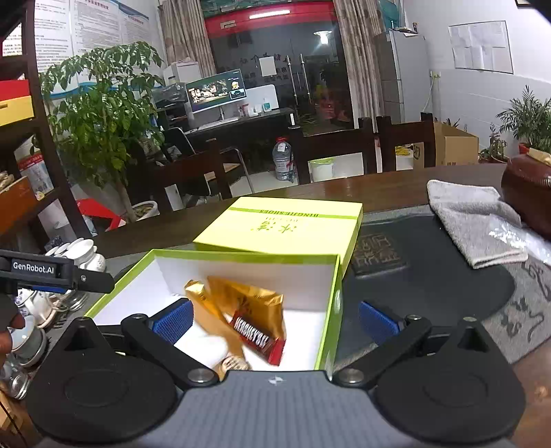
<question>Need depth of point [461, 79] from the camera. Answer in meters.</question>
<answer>2.02 m</answer>
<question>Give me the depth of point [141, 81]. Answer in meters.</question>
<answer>1.23 m</answer>
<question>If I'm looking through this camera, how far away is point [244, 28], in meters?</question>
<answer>2.81 m</answer>
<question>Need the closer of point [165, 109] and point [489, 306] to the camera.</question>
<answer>point [489, 306]</answer>
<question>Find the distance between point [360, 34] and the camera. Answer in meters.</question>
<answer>2.69 m</answer>
